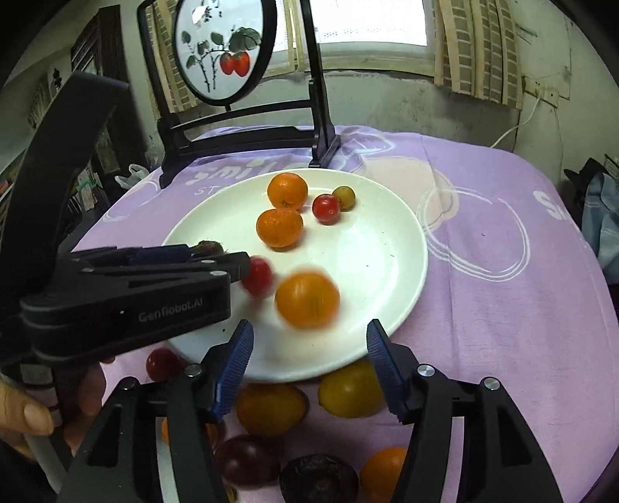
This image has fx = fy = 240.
[INFO] depth of the spot at pixel column 155, row 89: 315 mm.
[INFO] estimated depth of the spot at pixel column 443, row 349: 147 mm.
[INFO] camera distance difference the spot at pixel column 349, row 156 vs the spot at pixel column 337, row 237: 130 mm.
[INFO] direct distance the spot at pixel column 406, row 272–the spot at pixel column 349, row 156: 263 mm.
[INFO] distance camera to the spot at pixel column 440, row 131: 751 mm.
